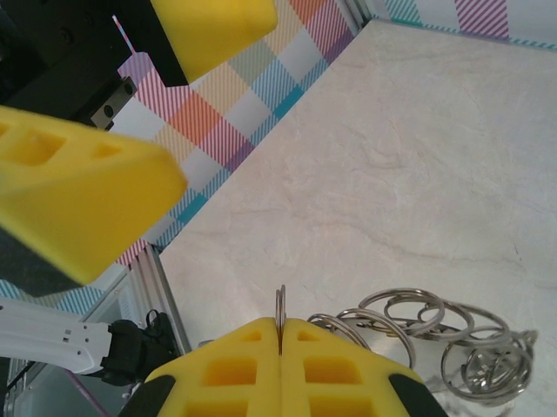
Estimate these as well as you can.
How far does pixel (254, 226) sit from pixel (190, 360)? [meters] Looks like 0.577 metres.
farther from camera: pixel (38, 392) or pixel (78, 162)? Pixel (38, 392) is the more distant one.
Which of these two is further from the camera: pixel (197, 363), pixel (254, 226)? Pixel (254, 226) is the farther one.
Estimate, in the real 3D scene, the distance from pixel (38, 392) to pixel (78, 162). [meters] Roughly 1.025 metres.
How far does the camera sit from pixel (217, 179)? [meters] Roughly 0.835 metres from the viewpoint.
For this photo, is pixel (190, 360) or pixel (23, 65) closer to the camera? Pixel (190, 360) sits closer.
Could you work out the distance between pixel (23, 65) and pixel (197, 363)? [meters] It's about 0.136 metres.
